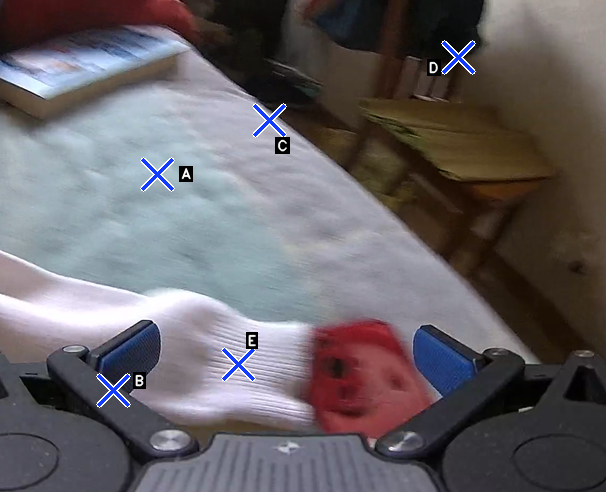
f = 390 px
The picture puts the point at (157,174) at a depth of 0.311 m.
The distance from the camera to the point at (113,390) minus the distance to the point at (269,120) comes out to -0.388 m.
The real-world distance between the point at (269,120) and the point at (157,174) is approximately 0.191 m.
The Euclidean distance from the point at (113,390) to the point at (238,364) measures 0.132 m.
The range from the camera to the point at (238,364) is 0.197 m.
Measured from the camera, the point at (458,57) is 0.824 m away.
